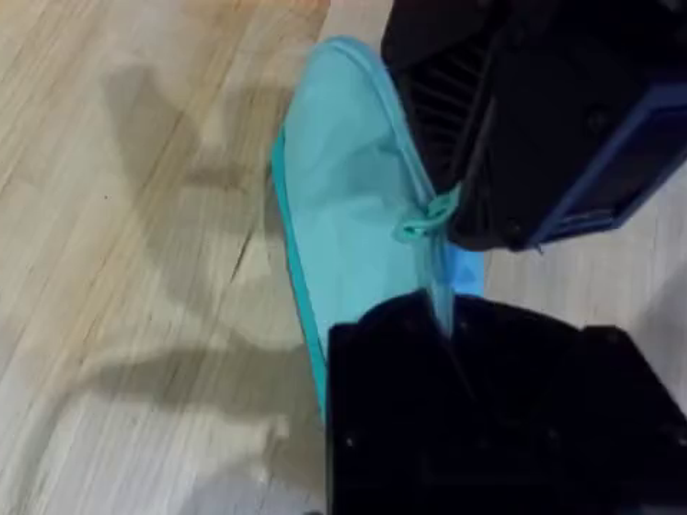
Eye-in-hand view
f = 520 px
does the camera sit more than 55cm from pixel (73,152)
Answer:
No
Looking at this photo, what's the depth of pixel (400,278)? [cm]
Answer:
21.4cm
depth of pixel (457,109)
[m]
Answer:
0.159m
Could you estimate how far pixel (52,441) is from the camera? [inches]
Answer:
9.6in
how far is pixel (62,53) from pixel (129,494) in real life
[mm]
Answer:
257mm
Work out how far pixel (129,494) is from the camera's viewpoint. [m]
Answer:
0.242m
